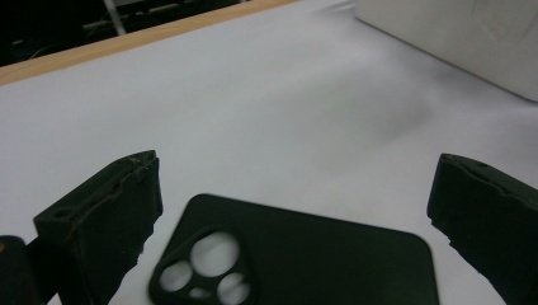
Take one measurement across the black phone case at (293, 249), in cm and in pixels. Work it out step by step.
True size ≈ 16.2 cm
Edge pixels: (165, 249), (429, 249)
Size in pixels = 429 - 165 = 264 px
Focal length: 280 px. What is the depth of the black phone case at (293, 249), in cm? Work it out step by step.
Distance from the camera = focal length × true size / size in pixels = 280 × 16.2 / 264 = 17.2 cm
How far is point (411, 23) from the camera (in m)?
0.333
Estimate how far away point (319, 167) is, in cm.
22.4
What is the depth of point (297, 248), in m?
0.168
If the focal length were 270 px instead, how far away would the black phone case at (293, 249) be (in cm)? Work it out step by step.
Distance from the camera = focal length × true size / size in pixels = 270 × 16.2 / 264 = 16.6 cm
